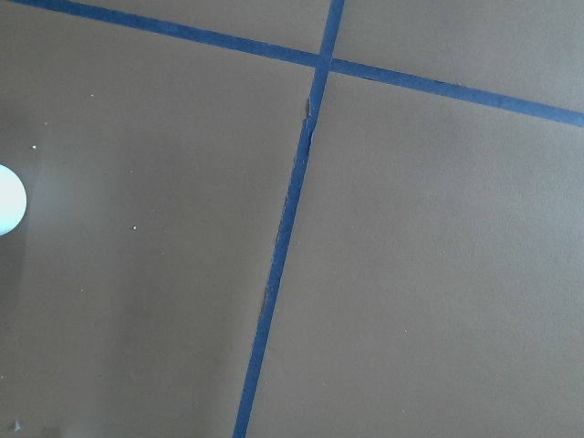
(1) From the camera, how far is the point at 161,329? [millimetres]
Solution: 336 millimetres
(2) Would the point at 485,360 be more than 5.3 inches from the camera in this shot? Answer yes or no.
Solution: yes
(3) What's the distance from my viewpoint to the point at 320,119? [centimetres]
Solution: 32.7 centimetres
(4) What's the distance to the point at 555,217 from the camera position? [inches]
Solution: 12.9 inches
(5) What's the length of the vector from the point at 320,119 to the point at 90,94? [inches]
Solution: 7.1 inches
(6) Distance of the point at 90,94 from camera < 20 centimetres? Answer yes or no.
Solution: no
